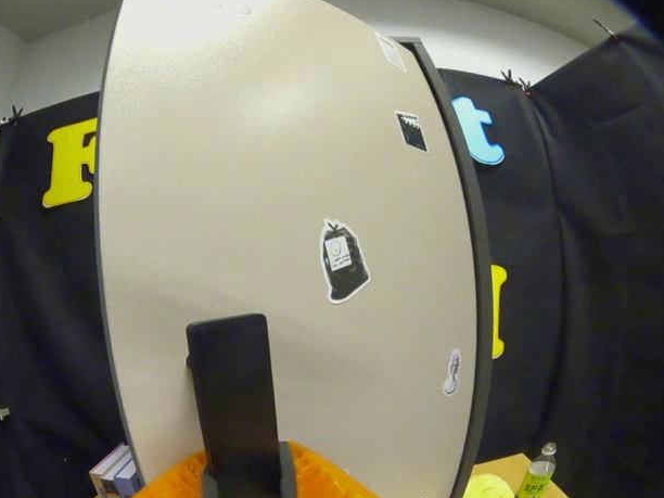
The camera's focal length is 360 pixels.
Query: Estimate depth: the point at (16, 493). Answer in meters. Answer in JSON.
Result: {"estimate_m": 0.479}
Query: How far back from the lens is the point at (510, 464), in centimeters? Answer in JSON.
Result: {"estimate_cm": 66.1}
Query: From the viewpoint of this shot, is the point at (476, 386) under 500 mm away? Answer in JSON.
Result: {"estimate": true}
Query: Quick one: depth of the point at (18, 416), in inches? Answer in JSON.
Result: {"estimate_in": 24.8}
